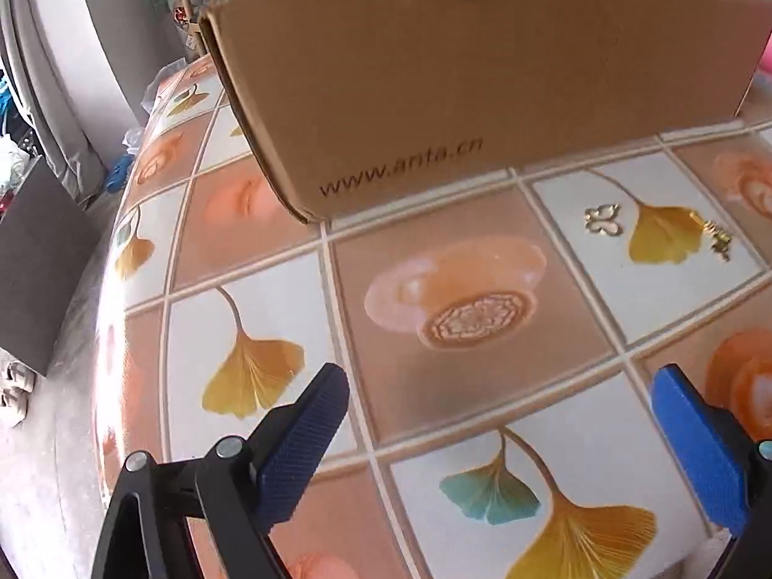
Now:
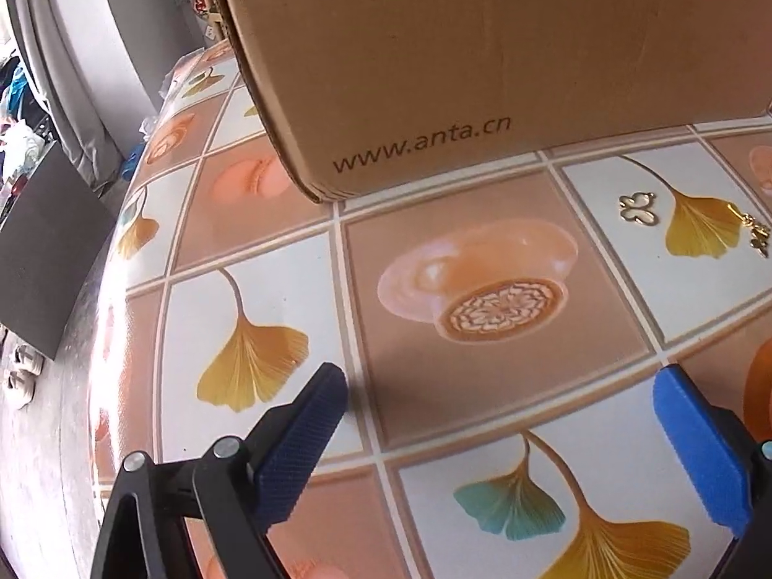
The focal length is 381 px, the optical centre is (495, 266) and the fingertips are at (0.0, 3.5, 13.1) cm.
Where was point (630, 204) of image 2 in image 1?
[595, 217]
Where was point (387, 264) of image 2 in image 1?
[373, 279]
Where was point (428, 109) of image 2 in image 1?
[404, 136]
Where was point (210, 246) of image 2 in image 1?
[206, 266]
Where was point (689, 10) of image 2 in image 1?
[651, 29]
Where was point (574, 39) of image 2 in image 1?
[539, 65]
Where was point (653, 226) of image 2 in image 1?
[617, 237]
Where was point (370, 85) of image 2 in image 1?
[350, 116]
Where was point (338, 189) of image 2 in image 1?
[324, 211]
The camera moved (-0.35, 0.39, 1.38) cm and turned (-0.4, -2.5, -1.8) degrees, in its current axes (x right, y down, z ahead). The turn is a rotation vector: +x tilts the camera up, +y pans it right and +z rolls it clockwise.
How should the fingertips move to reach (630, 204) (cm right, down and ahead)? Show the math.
Same point in image 1: (595, 217)
Lens distortion: too large to triangulate
Depth ≈ 15.4 cm
Right of the camera ≈ 5.7 cm
Down from the camera ≈ -2.6 cm
From the fingertips = (right, down, depth) - fingertips = (5.7, -2.6, 15.4) - (0.0, 3.5, 13.1) = (5.7, -6.1, 2.3) cm
Would the fingertips close on that exact spot? no
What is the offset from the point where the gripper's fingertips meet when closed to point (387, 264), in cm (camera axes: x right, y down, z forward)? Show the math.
Same point in image 1: (373, 279)
Lens distortion: small
Corrected for the turn = (373, 279) rotated by (0.4, 2.5, 1.8) degrees = (391, 273)
Parallax in y = 273 - 264 = 9 px, too small to triangulate
Depth ≈ 13.8 cm
Right of the camera = (x - centre x) · depth / focal length = (387 - 495) · 13.8 / 381 = -3.9 cm
Down from the camera = (y - centre y) · depth / focal length = (264 - 266) · 13.8 / 381 = -0.1 cm
From the fingertips = (right, down, depth) - fingertips = (-3.9, -0.1, 13.8) - (0.0, 3.5, 13.1) = (-3.9, -3.6, 0.7) cm
Would the fingertips close on that exact spot? no
